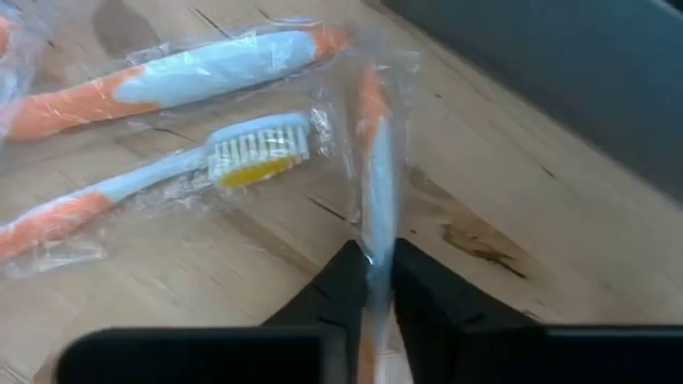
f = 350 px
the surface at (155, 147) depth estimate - 11cm
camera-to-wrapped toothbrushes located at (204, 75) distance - 10cm
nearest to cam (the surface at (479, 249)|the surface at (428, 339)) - the surface at (428, 339)
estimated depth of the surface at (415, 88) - 11cm
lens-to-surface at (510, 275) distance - 11cm
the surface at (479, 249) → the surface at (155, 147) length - 11cm
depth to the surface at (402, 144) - 11cm
